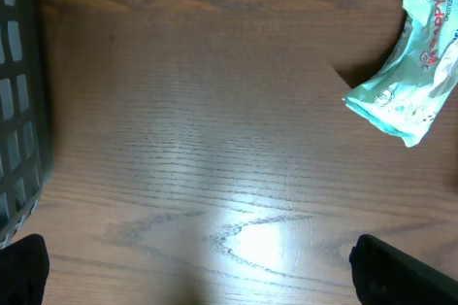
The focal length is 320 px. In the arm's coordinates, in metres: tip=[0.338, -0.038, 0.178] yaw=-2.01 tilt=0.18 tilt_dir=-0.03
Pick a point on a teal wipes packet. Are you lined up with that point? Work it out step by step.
Teal wipes packet: at (453, 7)
Going straight down, the gripper lands at: (211, 118)
Error right in the picture: about 0.152 m
Error up in the picture: about 0.086 m
Picture right, in the arm's axes = (cos(yaw), sin(yaw)) = (cos(-2.01), sin(-2.01)) = (-0.425, -0.905)
Picture up, in the arm's axes = (-sin(yaw), cos(yaw)) = (0.905, -0.425)
Move = error right * picture right + error up * picture up = 0.152 * (-0.425, -0.905) + 0.086 * (0.905, -0.425) = (0.013, -0.174) m
Goal = tip + move = (0.338, -0.038) + (0.013, -0.174) = (0.351, -0.212) m
Length of the move = sqrt(0.013^2 + (-0.174)^2) = 0.174 m
Lined up (within 0.02 m)? 0.174 >= 0.02, so no
